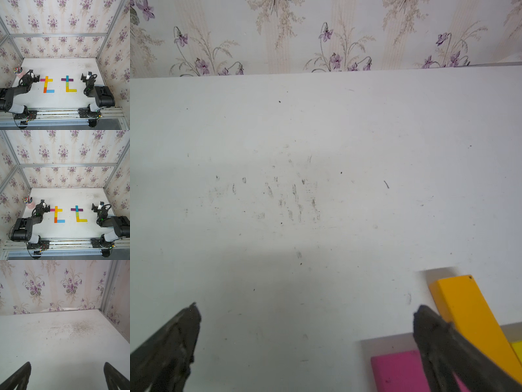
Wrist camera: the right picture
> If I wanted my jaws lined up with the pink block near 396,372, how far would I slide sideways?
5.5 cm to the right
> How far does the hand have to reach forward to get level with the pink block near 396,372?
1.1 cm
